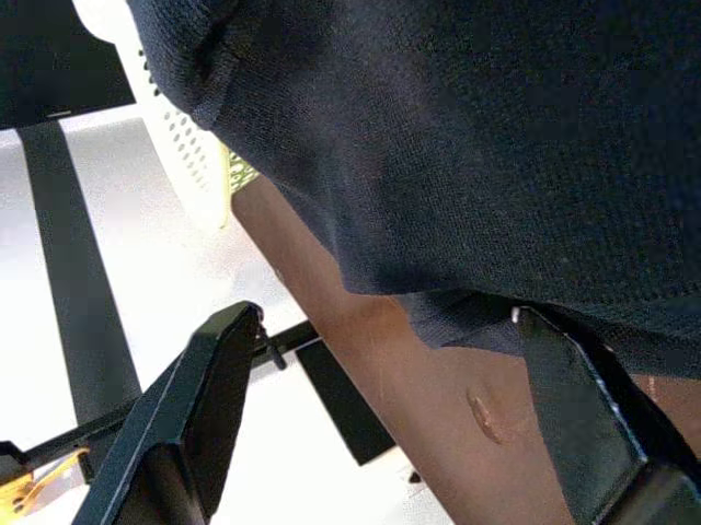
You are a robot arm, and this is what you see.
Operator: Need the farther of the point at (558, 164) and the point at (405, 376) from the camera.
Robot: point at (405, 376)
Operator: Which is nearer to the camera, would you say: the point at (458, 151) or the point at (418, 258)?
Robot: point at (458, 151)
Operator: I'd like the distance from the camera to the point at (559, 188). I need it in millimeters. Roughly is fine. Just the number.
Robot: 68
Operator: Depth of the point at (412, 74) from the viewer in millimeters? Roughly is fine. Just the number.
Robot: 73
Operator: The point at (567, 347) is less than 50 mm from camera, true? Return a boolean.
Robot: False
